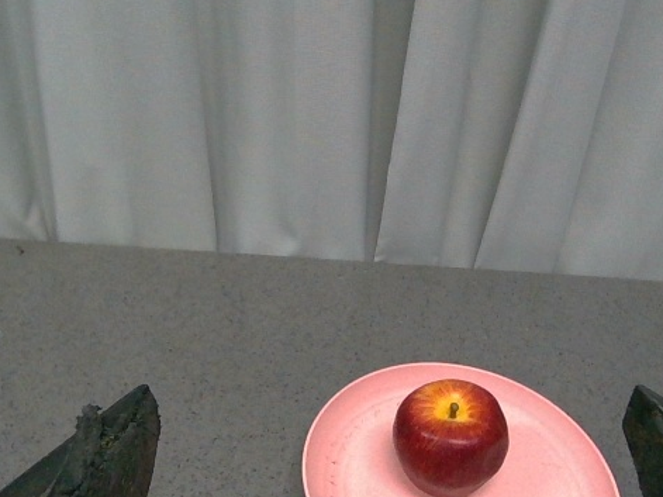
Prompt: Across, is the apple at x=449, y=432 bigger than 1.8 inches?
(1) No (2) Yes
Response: 2

